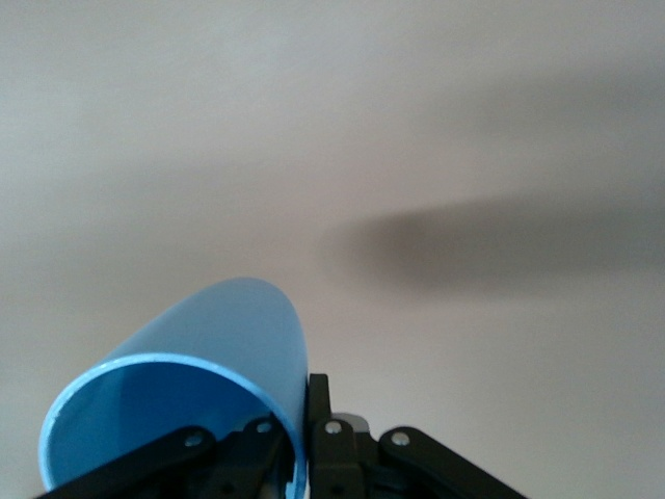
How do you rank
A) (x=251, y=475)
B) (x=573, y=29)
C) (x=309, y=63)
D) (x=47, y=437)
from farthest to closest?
(x=309, y=63) → (x=573, y=29) → (x=47, y=437) → (x=251, y=475)

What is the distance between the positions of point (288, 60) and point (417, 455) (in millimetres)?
247

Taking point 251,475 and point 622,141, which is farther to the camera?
point 622,141

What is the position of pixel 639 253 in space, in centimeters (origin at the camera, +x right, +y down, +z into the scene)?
(20.3, 0.1, 26.5)

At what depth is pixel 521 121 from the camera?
0.25m

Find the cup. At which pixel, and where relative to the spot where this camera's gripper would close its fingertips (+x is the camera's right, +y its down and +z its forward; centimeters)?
(187, 400), offset (-5.5, 0.7, 1.5)

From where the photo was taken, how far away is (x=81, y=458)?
12.8cm

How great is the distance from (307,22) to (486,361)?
28.8 cm

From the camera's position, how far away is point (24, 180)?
0.37 meters

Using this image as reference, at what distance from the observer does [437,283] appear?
0.31 meters

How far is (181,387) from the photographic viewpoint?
180 mm

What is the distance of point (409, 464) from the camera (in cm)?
10.0

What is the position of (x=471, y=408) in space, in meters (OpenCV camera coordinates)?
(0.122, 0.141, 0.359)

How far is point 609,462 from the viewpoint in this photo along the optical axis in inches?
13.68

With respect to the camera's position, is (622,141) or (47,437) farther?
(622,141)

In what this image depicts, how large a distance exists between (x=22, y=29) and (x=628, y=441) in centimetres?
58.4

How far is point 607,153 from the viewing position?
24.4 centimetres

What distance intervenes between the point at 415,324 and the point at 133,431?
23.3 cm
